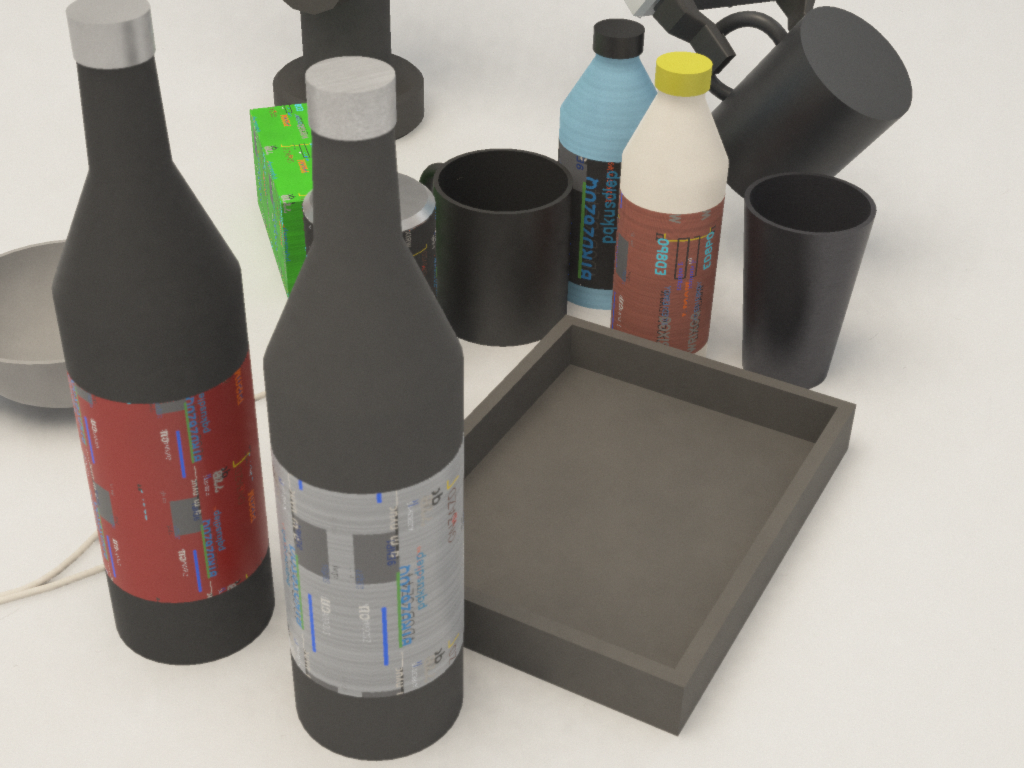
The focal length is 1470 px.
Q1. how far away is the mug at pixel 499,251 from the camera in this shot
A1. 859 millimeters

Q2. Tell me which of the bottle at pixel 159,367 and the cup at pixel 800,271 sits nearer to the lens.
A2. the bottle

Q3. What is the direct line distance between the cup at pixel 800,271 and the mug at pixel 499,251?
A3. 174 millimeters

Q4. Please report the distance between the lens and the spot at pixel 768,451.
A4. 814 millimeters

Q5. How far does the camera sit from the spot at pixel 229,547?
A5. 651 millimeters

Q6. What's the distance to the spot at pixel 243,447 from the camera position?
A6. 634 millimeters

Q7. Give the depth of the spot at pixel 425,295 relative to the camera.
A7. 538 millimeters

Q8. Depth to the spot at pixel 630,617, please.
A8. 706 millimeters

